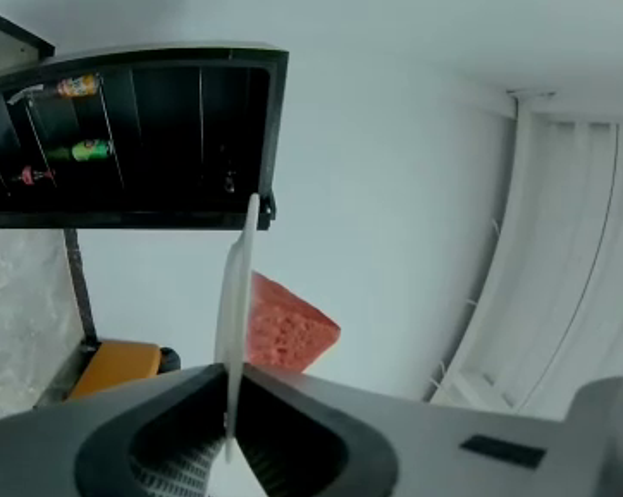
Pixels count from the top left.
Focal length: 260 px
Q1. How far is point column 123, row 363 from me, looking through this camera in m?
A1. 1.11 m

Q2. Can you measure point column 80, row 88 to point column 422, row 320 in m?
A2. 2.02 m

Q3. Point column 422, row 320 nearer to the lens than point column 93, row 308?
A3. no

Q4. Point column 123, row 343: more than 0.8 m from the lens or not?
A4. yes

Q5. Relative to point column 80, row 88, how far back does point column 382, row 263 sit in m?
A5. 1.00 m

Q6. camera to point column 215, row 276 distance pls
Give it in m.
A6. 1.21 m

